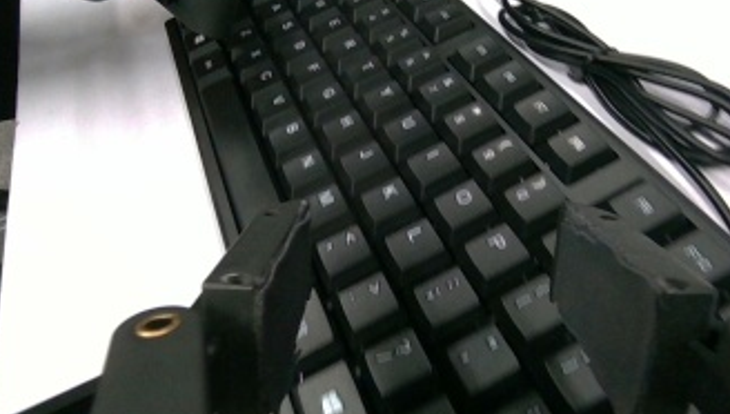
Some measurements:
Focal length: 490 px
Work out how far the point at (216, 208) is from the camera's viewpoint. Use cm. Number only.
17.7
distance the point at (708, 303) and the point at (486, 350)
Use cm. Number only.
6.4
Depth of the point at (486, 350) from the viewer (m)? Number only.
0.120
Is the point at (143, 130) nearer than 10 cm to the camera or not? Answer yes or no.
no
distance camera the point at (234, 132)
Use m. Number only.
0.193
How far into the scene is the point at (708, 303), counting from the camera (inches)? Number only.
2.4
